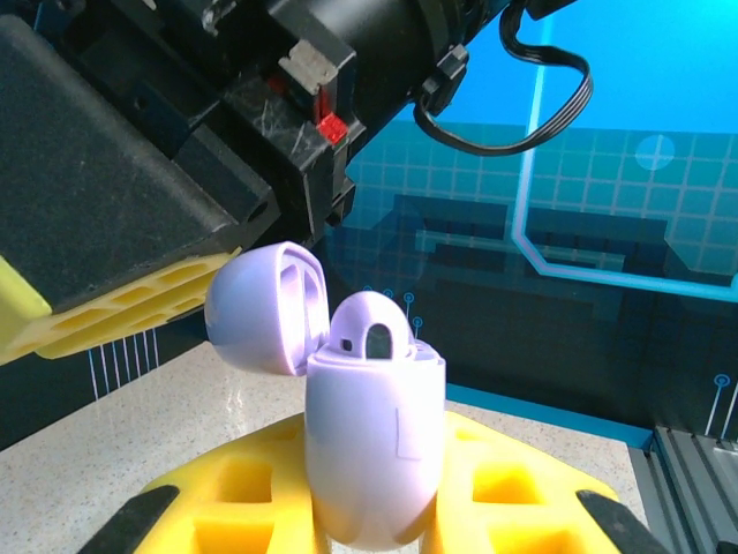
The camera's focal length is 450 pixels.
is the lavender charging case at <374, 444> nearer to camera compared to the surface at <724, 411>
yes
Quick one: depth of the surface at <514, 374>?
about 28 inches
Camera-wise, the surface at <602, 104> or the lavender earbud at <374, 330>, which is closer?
the lavender earbud at <374, 330>
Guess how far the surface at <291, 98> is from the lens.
about 3 inches
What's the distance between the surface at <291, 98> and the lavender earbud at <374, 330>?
about 2 inches
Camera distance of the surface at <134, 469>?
about 20 inches
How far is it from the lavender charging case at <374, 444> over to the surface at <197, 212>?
about 2 inches
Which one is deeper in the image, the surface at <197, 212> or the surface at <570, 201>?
the surface at <570, 201>
